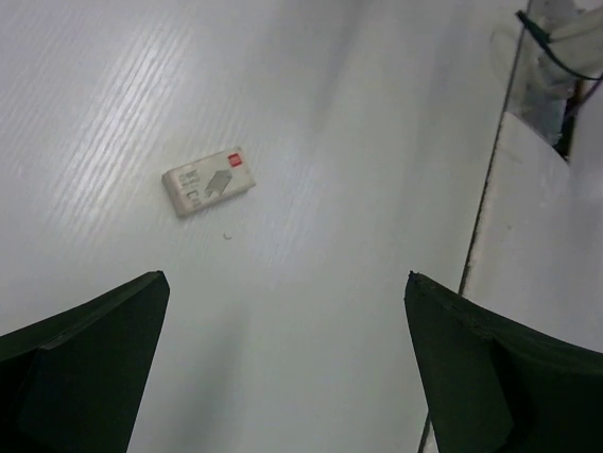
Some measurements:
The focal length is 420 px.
1. Determine whether the spot at [186, 106] is positioned at a distance of less than 60 centimetres from the camera.
Yes
2. How far is the spot at [405, 370] from me, looking through this camera? Say it as you would aloud.
Thirty-seven centimetres
3. Find the distance between the spot at [405, 370] and the spot at [500, 231]. Say it as you would aloud.
Eighteen centimetres
4. distance the spot at [186, 106] and the spot at [457, 308]
Say it as you would aloud.
Twenty-four centimetres
5. Would you say the spot at [544, 227] or the spot at [110, 423] is farther from the camera?
The spot at [544, 227]
6. Which object, the spot at [415, 112] or the spot at [457, 308], has more distance to the camera?
The spot at [415, 112]
7. distance camera the spot at [500, 231]
Say it as you would aloud.
Forty-four centimetres
